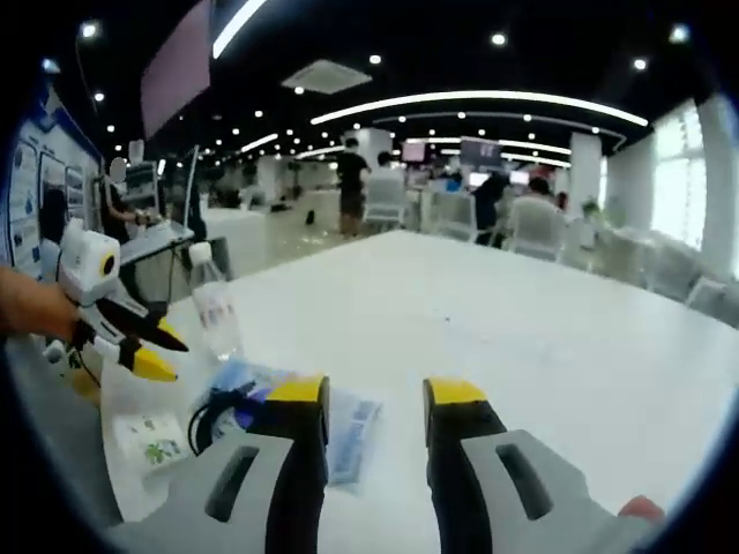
How far away does the bottle seen at x=214, y=305 sit from the point where this was shot?
About 0.28 meters.

how far away is pixel x=412, y=411 from the bag seen at x=350, y=425
About 0.08 meters.

What is the distance between the camera and pixel x=389, y=201?
About 2.87 meters.

For this image, determine the depth of pixel x=382, y=85.
About 3.20 meters.

Say how far the bottle seen at x=214, y=305 is from pixel x=389, y=201.
About 2.77 meters.

